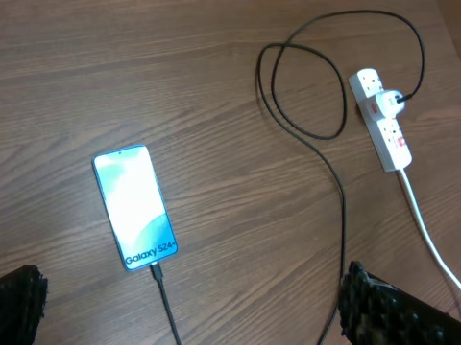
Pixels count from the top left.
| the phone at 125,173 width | 7.6 centimeters |
